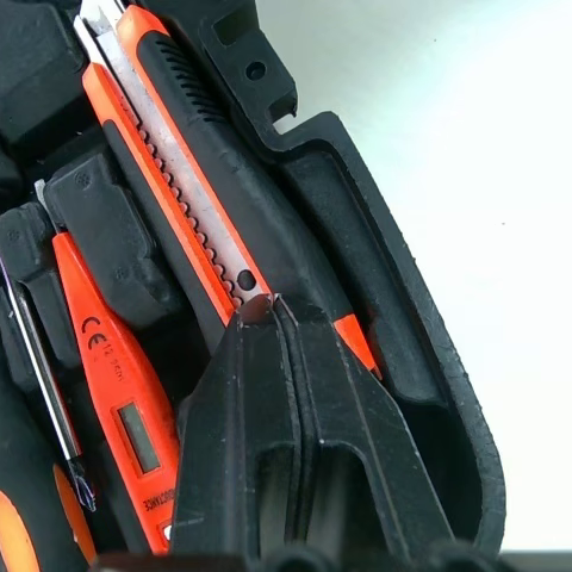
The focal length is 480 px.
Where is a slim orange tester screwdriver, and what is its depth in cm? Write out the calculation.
Position in the image: (111, 370)
Opposite edges: (91, 400), (157, 375)
Size in pixels = √((157 − 91)² + (400 − 375)²) = 71 px
Actual size ≈ 1.7 cm
Depth = focal length × actual size / size in pixels = 480 × 1.7 / 71 = 11.5 cm
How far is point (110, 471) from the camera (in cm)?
12.2
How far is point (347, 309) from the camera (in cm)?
9.7
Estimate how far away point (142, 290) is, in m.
0.115
